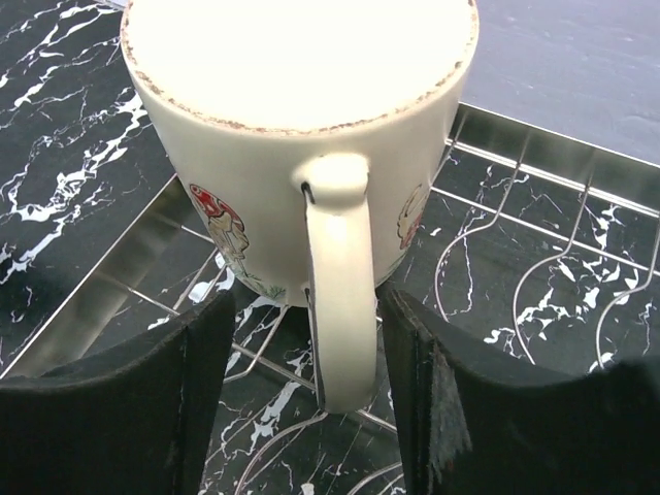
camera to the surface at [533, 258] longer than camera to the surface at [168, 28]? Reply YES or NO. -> YES
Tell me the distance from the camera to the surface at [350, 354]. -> 10.1 cm
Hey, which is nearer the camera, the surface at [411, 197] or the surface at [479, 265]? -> the surface at [411, 197]
